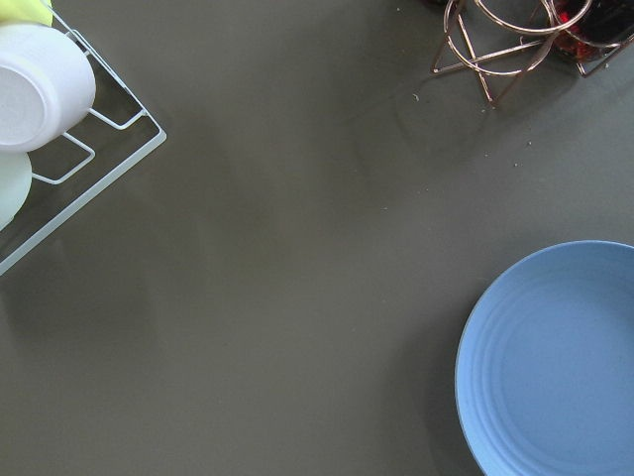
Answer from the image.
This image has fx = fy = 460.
**Question:** Distance from camera to the point at (140,119): does it exceed 100 cm? True or false?
**Answer:** False.

**Question:** distance from camera to the point at (238,435)?
**Answer:** Roughly 37.8 cm.

**Question:** The light-blue plate at (554,368) — depth?
**Answer:** Roughly 38.1 cm.

